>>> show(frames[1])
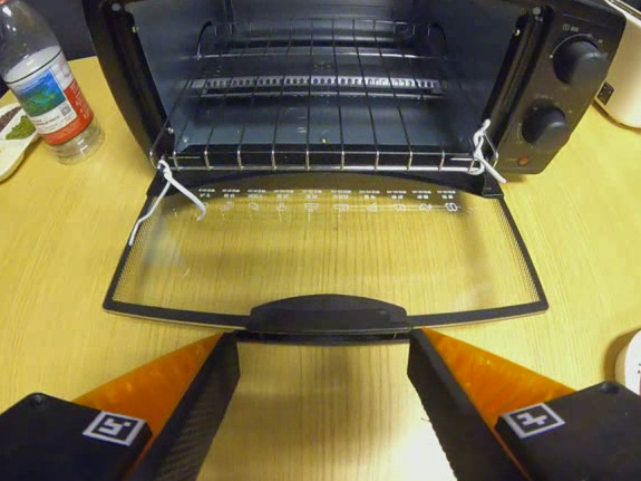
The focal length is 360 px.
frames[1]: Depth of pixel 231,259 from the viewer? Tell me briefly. The depth is 252 millimetres.
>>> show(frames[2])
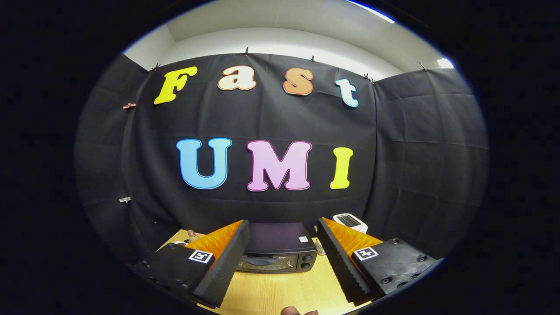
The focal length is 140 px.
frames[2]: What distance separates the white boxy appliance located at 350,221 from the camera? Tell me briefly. It's roughly 656 millimetres from the lens.
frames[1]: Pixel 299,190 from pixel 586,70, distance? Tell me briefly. It's about 246 millimetres.
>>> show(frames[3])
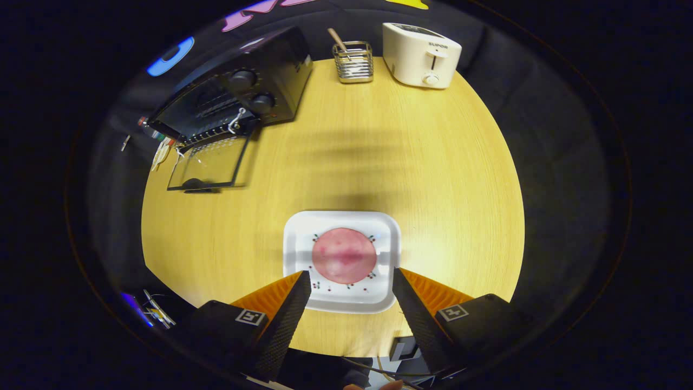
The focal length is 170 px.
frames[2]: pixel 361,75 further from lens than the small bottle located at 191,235 Yes.
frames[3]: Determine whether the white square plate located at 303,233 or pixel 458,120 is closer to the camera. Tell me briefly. The white square plate located at 303,233 sits closer.
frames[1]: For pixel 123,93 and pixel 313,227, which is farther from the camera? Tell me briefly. Pixel 313,227 is further.
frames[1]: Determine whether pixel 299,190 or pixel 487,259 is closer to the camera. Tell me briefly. Pixel 487,259 sits closer.
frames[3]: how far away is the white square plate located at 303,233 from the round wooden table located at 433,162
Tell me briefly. It comes to 232 millimetres.
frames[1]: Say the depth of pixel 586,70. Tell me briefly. The depth is 158 millimetres.
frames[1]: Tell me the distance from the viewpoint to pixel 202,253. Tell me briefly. The camera is 254 millimetres from pixel 202,253.
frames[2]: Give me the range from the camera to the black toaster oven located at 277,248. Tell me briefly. Roughly 431 millimetres from the viewpoint.
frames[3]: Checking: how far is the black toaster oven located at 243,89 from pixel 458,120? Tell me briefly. About 403 millimetres, straight-line.
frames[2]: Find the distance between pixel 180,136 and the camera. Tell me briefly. The depth is 654 millimetres.
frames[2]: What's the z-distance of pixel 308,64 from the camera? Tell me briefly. It's about 799 millimetres away.
